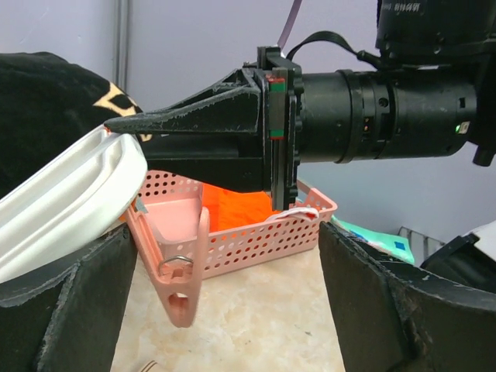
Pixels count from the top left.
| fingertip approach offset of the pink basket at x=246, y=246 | 0.148 metres |
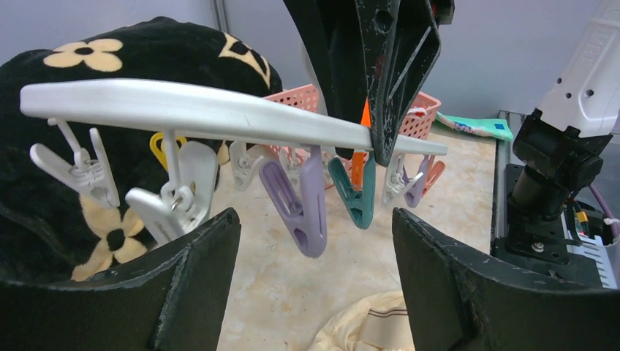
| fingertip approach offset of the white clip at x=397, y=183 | 0.099 metres |
